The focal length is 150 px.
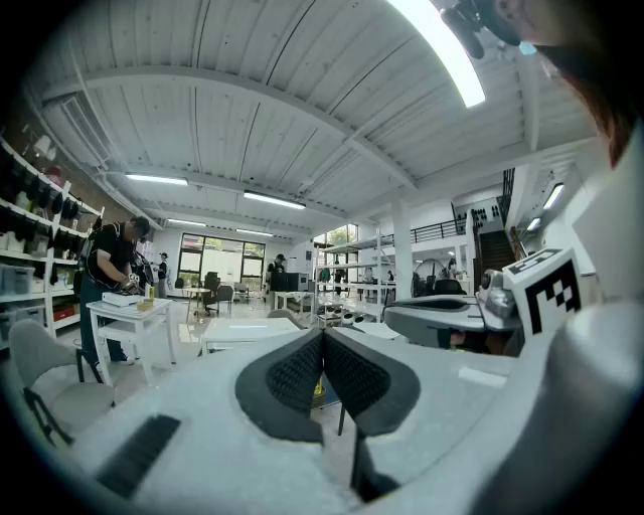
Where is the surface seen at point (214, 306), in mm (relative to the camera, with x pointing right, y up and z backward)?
(-3237, -1649, -3896)

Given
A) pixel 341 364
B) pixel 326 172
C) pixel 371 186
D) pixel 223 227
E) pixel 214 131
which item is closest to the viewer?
pixel 341 364

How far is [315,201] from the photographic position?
3515 mm

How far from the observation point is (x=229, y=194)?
3101mm

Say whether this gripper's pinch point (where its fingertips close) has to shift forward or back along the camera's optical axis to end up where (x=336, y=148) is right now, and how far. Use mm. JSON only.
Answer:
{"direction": "forward", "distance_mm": 1810}

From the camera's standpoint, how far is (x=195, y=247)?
433.0cm

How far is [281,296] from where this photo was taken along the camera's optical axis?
10.576 ft

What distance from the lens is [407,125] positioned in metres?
1.37

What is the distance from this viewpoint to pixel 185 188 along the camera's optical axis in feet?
8.47

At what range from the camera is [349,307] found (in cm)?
282.0

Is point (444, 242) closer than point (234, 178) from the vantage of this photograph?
No

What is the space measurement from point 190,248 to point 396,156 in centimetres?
622.6

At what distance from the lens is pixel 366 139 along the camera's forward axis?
5.493 ft

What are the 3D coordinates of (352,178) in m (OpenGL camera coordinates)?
(0.569, 1.356, -2.600)

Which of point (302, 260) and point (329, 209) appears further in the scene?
point (302, 260)

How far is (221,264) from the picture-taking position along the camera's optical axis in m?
4.39

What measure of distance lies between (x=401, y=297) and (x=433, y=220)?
554.0 cm

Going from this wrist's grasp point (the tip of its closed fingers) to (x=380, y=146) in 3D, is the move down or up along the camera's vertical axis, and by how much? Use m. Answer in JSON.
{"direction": "up", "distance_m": 1.531}

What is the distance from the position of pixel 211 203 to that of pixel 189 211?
2.825 ft

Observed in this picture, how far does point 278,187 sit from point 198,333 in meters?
3.36

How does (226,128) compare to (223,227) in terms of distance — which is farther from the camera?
(223,227)

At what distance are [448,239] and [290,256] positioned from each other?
280.70 inches

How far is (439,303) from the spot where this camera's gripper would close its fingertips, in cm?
13.5

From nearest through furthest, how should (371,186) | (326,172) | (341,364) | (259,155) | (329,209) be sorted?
(341,364), (259,155), (326,172), (371,186), (329,209)

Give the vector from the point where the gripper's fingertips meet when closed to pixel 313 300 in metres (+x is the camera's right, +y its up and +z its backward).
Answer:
(-0.213, -1.138, -3.520)

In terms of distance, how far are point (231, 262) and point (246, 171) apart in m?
3.24

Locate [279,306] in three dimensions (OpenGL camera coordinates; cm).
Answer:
(-103.7, -132.7, -350.6)
